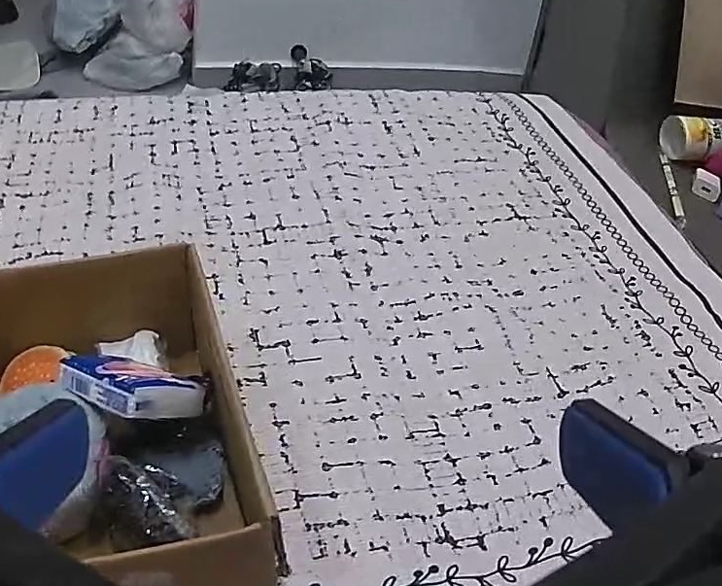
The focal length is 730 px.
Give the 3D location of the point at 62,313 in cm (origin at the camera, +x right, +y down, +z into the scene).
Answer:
(-18.5, 1.5, 42.4)

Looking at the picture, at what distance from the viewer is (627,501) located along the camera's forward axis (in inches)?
4.35

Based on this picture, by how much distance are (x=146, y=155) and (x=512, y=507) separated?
1.582ft

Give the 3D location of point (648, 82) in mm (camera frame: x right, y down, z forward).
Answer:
(399, -282, 911)

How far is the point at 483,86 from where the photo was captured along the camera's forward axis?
1894 mm

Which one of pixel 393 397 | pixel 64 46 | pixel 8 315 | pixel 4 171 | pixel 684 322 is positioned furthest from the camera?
pixel 64 46

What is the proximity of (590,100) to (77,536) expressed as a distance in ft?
5.152

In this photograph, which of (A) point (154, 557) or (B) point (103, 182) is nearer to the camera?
(A) point (154, 557)

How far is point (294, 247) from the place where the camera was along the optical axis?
2.011 ft

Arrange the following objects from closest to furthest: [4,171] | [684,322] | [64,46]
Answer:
[684,322]
[4,171]
[64,46]

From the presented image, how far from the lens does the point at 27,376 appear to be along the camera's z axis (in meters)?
0.409

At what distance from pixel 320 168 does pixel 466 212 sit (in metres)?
0.152

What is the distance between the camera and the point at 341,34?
174.4 centimetres

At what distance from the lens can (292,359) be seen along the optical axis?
516mm

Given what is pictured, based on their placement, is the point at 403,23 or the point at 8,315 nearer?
the point at 8,315

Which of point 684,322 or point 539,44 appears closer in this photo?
point 684,322

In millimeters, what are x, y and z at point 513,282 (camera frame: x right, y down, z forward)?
(133, -8, 622)

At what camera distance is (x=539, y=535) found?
1.400 ft

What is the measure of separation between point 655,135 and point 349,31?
101.9 centimetres

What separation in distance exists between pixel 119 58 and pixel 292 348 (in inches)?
55.65

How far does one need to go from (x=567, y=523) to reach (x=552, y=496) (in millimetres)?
22

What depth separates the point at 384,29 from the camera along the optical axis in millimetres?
1757

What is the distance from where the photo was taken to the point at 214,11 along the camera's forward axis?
1.626m
